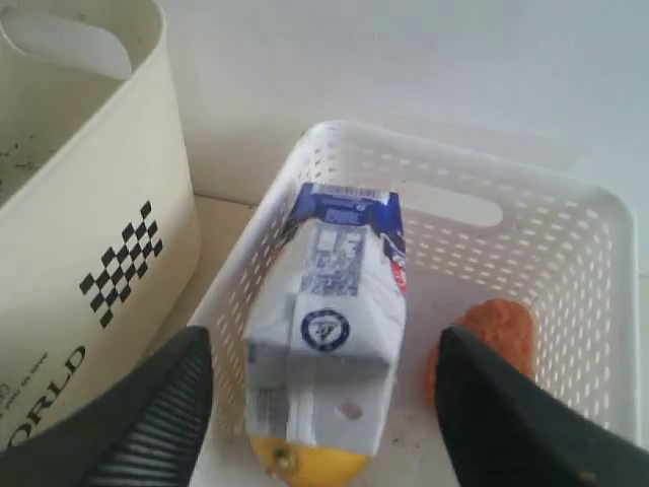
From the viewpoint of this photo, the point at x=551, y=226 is 23.4 cm away.
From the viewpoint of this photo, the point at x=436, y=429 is 23.4 cm away.
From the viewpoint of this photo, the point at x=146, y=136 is 18.8 cm away.
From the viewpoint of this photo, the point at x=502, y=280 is 27.0 cm away.
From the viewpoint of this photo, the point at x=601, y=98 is 21.6 cm away.
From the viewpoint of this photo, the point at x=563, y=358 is 21.8 cm away.
